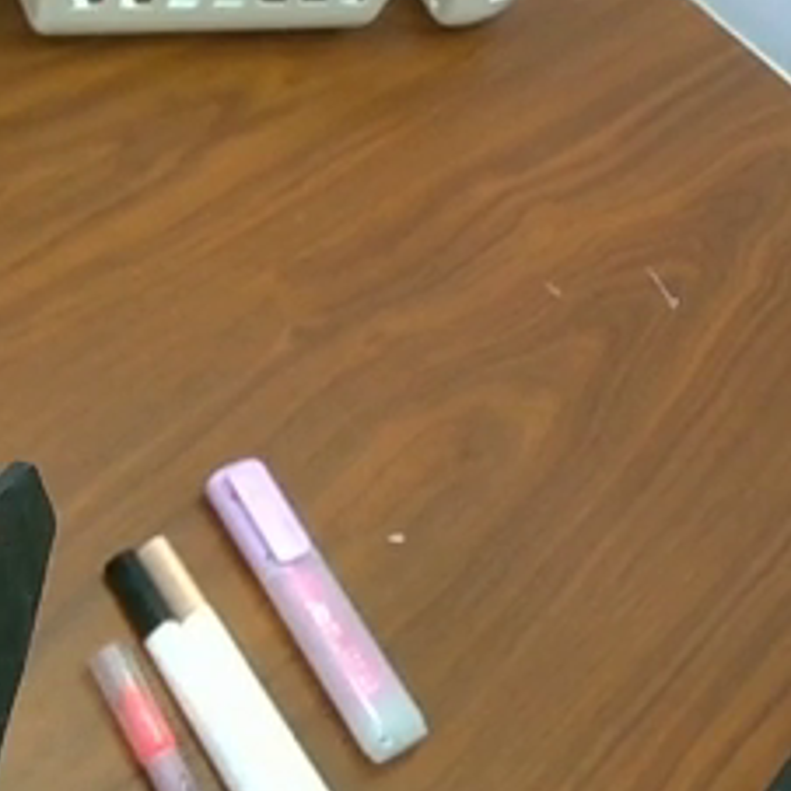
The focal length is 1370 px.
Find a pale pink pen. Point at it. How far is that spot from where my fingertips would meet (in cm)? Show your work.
Where the fingertips would meet: pixel (436, 503), depth ≈ 14.8 cm
Pale pink pen: pixel (253, 509), depth ≈ 47.8 cm
Forward = object depth - fingertip depth = 47.8 - 14.8 = 33.0 cm
Right of the fingertips ≈ -8.2 cm
Down from the fingertips ≈ 5.7 cm
Straight-line distance = √(forward² + right² + down²) = √(33.0² + (-8.2)² + 5.7²) = 34.5 cm
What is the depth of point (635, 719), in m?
0.504
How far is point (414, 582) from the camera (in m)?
0.505
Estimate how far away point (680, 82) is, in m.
0.787
